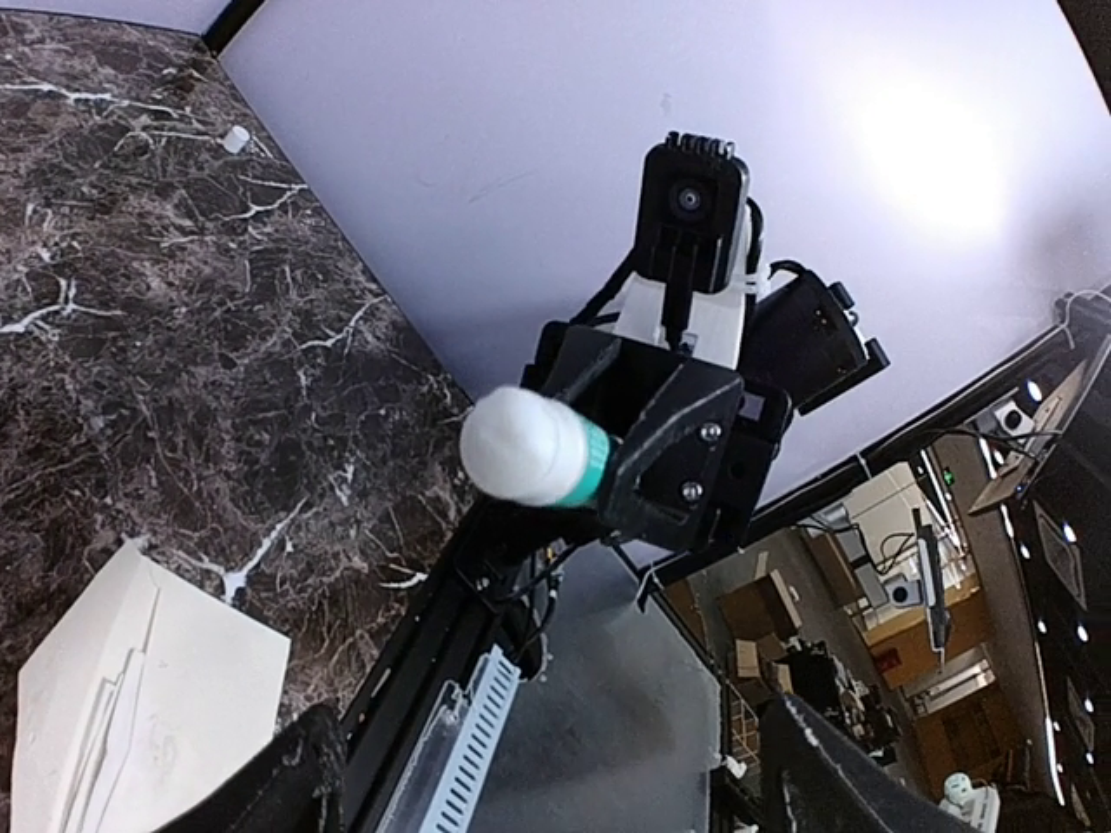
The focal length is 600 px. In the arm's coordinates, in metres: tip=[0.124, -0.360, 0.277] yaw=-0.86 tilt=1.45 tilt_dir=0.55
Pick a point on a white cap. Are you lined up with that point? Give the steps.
White cap: pixel (523, 443)
Where the gripper would land if lowered vertically: (113, 817)
Error right in the picture ≈ -0.025 m, ignoring height (the point only appears right of the landing spot because of the viewpoint)
Error up in the picture ≈ 0.046 m
Picture right, in the arm's axes = (cos(yaw), sin(yaw)) = (cos(-0.86), sin(-0.86)) = (0.652, -0.758)
Picture up, in the arm's axes = (-sin(yaw), cos(yaw)) = (0.758, 0.652)
Move = error right × picture right + error up × picture up = -0.025 × (0.652, -0.758) + 0.046 × (0.758, 0.652) = (0.019, 0.049) m
Target = tip + move = (0.124, -0.360) + (0.019, 0.049) = (0.143, -0.311) m
Length of the move = √(0.019² + 0.049²) = 0.053 m
Lined up (within 0.02 m)? 0.053 ≥ 0.02, so no
